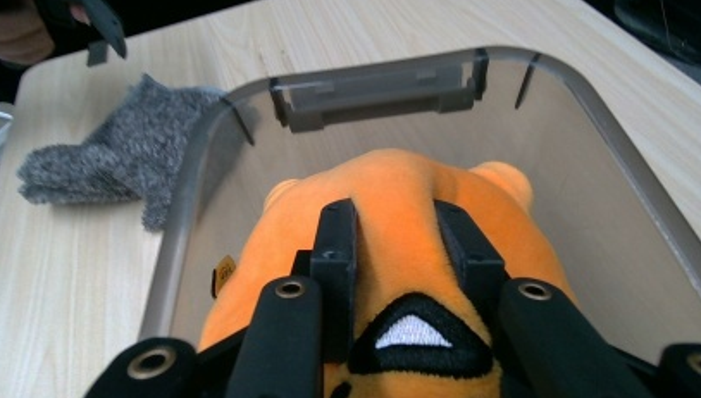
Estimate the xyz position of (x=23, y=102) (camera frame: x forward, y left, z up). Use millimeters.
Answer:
(402, 351, 103)

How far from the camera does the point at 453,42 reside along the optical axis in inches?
14.89

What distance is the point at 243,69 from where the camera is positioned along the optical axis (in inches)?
15.32

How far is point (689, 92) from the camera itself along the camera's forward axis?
0.307 meters

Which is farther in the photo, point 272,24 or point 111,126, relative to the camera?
point 272,24

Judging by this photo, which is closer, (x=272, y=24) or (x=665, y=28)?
(x=272, y=24)

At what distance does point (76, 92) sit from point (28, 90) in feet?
0.204

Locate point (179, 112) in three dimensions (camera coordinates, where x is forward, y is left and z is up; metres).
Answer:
(0.325, 0.148, 0.075)

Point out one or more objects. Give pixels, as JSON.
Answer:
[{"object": "orange plush", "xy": [393, 178]}]

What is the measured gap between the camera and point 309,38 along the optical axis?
1.336 ft

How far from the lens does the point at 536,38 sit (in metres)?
0.367

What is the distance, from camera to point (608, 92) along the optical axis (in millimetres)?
317

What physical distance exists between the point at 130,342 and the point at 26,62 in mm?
246

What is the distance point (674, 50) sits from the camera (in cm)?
126.2

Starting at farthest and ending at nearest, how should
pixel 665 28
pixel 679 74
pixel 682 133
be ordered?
pixel 665 28 > pixel 679 74 > pixel 682 133

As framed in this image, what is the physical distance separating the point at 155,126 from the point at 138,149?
0.92 inches

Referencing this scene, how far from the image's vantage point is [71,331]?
251 millimetres

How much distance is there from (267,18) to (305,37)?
66 mm
